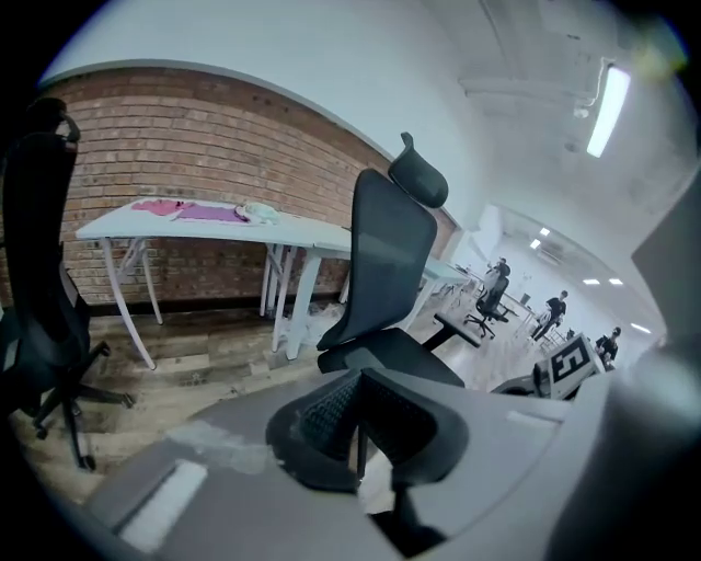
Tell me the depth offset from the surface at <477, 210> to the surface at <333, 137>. -152 cm
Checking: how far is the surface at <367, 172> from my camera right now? 35 cm
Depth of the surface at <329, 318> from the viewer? 125 cm
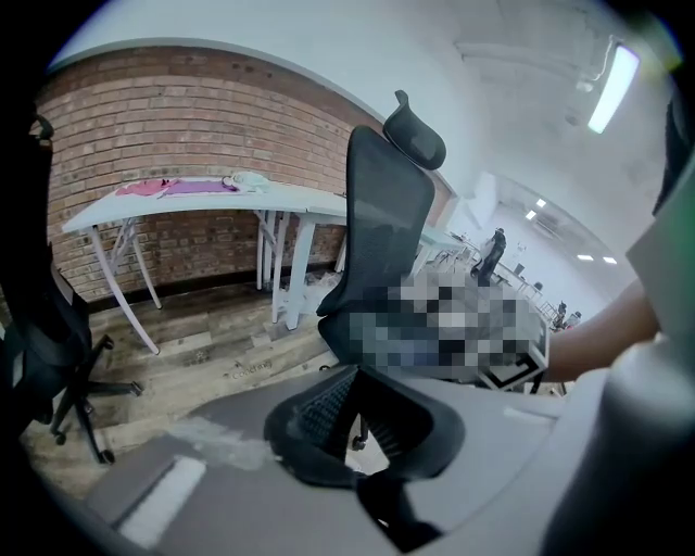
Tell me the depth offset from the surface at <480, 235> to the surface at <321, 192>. -297 cm
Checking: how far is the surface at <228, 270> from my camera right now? 99 cm
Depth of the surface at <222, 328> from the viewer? 79 cm
